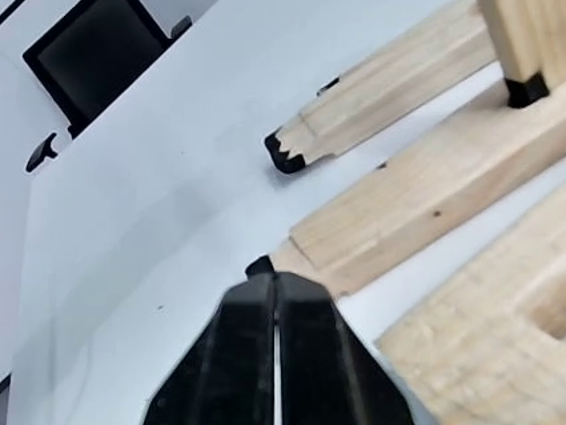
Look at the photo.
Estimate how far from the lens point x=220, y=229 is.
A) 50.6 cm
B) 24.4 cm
B)
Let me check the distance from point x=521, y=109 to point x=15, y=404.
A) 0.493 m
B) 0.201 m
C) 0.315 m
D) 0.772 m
C)
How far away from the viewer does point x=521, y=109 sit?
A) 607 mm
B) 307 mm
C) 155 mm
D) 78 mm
C)
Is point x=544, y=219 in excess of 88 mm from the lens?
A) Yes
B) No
A)
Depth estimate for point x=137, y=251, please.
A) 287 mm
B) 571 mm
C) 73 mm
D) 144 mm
A)
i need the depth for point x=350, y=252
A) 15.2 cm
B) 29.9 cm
A)
